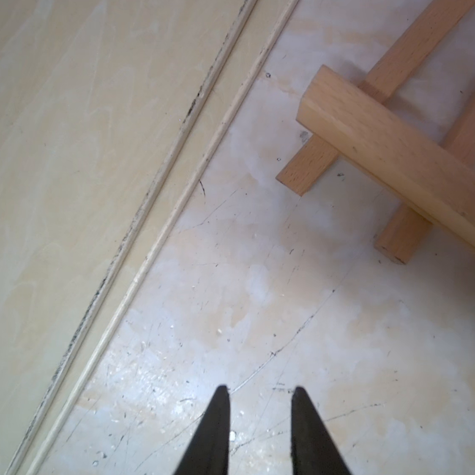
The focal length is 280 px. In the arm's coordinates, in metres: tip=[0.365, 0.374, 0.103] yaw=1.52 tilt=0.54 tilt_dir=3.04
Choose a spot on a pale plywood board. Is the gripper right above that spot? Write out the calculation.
Pale plywood board: pixel (19, 110)
Going straight down, the gripper lands at: (251, 339)
Offset right in the picture ≈ -0.145 m
Offset up in the picture ≈ 0.133 m
Picture right, in the arm's axes = (cos(yaw), sin(yaw)) = (cos(1.52), sin(1.52)) = (0.051, 0.999)
Picture up, in the arm's axes = (-sin(yaw), cos(yaw)) = (-0.999, 0.051)
Move = offset right × picture right + offset up × picture up = -0.145 × (0.051, 0.999) + 0.133 × (-0.999, 0.051) = (-0.140, -0.138) m
Target = tip + move = (0.365, 0.374) + (-0.140, -0.138) = (0.225, 0.236) m
Distance to move = √((-0.140)² + (-0.138)²) = 0.197 m
Lined up (within 0.02 m)? 0.197 ≥ 0.02, so no
